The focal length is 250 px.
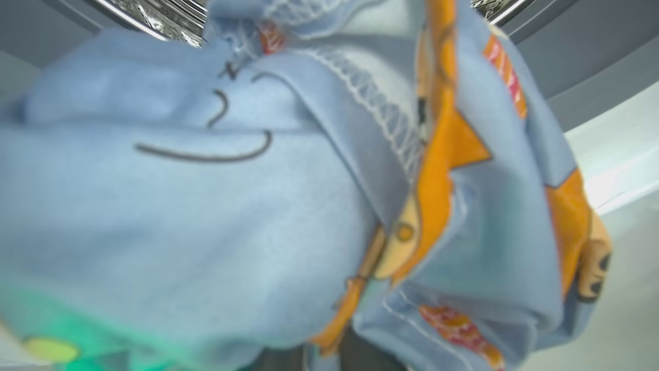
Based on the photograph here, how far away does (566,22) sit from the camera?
111mm

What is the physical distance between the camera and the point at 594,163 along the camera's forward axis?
13.8 cm

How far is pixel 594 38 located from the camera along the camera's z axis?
0.324 ft
